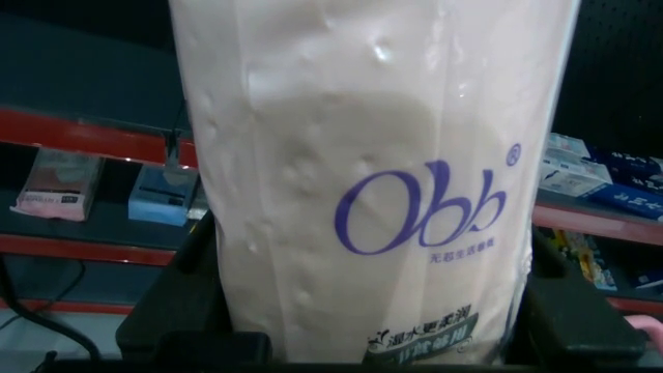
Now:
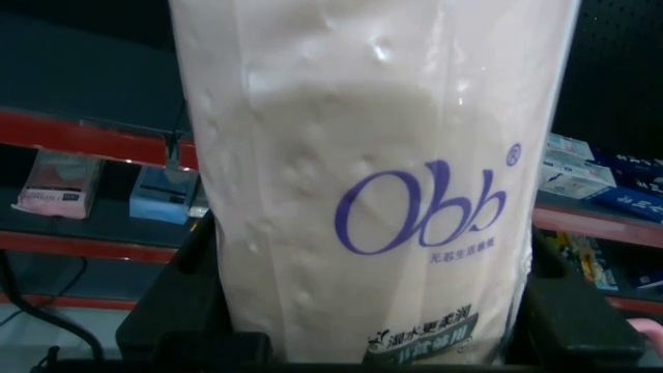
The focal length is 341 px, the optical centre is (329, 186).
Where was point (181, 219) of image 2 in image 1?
[180, 221]
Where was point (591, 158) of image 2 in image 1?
[586, 155]
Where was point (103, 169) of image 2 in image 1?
[102, 171]
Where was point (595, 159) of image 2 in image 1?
[591, 156]
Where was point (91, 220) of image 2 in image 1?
[90, 222]
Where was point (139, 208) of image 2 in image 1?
[138, 210]
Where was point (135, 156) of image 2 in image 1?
[134, 155]
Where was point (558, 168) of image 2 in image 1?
[555, 165]
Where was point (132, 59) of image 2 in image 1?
[131, 59]
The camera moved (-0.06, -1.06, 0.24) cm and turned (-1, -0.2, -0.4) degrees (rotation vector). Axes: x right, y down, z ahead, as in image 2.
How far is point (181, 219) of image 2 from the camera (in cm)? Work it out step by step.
In image 1: (180, 221)
Lens distortion: small
With the camera's turn undone = (180, 221) rotated by (1, 0.2, 0.4) degrees = (181, 214)
Shift in y = 214 - 219 = -5 px, too small to triangulate
Depth by eye: about 74.7 cm
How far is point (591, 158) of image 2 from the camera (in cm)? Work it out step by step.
In image 1: (586, 155)
Lens distortion: small
With the camera's turn undone = (586, 155) rotated by (1, 0.2, 0.4) degrees = (589, 151)
Shift in y = 151 - 158 = -7 px, too small to triangulate
Depth by eye: about 53.9 cm
